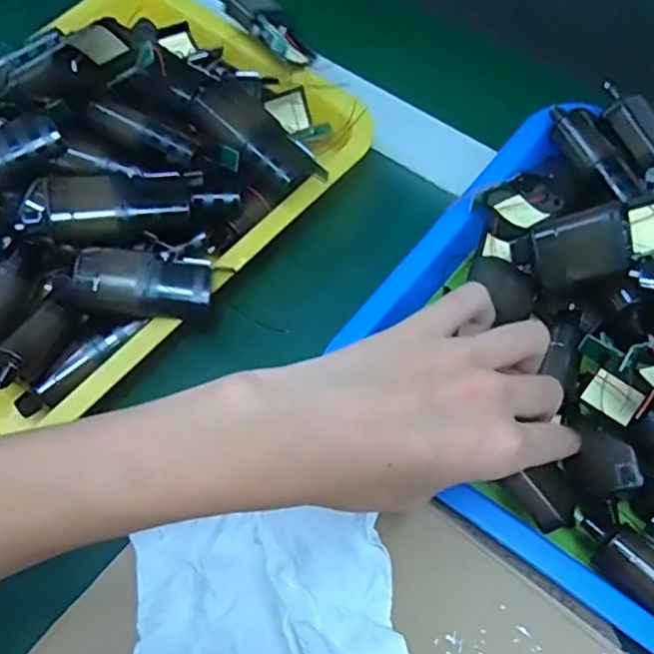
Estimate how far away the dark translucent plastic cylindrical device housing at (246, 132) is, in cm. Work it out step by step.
Opposite edges: (205, 86), (292, 192)
True size: about 8.3 cm
Size in the image = sqrt((292 - 205)^2 + (192 - 86)^2) = 137 px
Focal length: about 630 px
Depth = focal length * true size / size in the image = 630 * 8.3 / 137 = 38.2 cm
